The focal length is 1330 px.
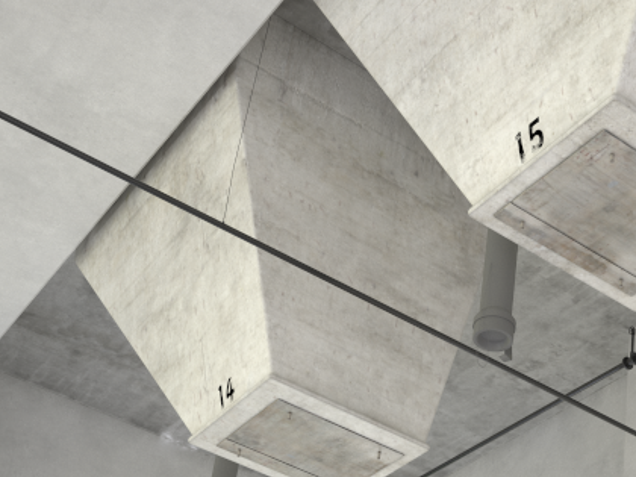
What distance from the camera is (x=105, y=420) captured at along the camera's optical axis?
14467mm

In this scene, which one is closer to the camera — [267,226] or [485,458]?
[267,226]

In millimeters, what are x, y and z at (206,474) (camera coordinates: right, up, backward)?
(-1255, -2591, -14793)

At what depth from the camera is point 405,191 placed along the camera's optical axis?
9.66m

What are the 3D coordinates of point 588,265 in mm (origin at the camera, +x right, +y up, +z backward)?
(1432, -131, -7106)

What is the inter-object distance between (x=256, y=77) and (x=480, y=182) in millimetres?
2799

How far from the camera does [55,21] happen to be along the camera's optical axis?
9116 millimetres

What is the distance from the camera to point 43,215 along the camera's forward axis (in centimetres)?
1071

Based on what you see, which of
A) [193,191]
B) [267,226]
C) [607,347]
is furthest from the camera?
[607,347]

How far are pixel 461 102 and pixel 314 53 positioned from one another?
2.73m

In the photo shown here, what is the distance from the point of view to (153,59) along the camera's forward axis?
30.3ft

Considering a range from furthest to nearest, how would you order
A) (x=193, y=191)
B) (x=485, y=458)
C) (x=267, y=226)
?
1. (x=485, y=458)
2. (x=193, y=191)
3. (x=267, y=226)

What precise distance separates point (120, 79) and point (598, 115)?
13.4 ft

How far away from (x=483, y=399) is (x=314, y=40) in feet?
15.4

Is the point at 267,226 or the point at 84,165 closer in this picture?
the point at 267,226

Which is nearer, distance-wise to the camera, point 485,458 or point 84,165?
point 84,165

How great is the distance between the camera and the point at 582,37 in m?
6.50

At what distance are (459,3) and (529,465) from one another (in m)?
6.87

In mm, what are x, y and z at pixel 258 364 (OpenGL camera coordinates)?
(-378, -778, -8433)

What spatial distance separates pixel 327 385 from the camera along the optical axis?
27.7 feet

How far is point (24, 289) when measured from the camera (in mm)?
11545

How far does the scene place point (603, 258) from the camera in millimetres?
7041

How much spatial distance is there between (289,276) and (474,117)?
2.07 meters
